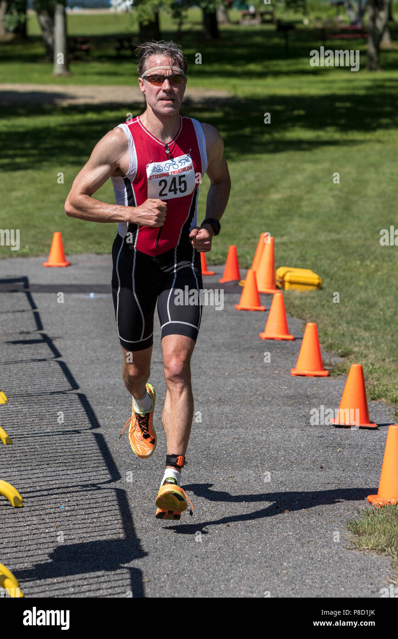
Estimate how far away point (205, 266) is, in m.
12.61
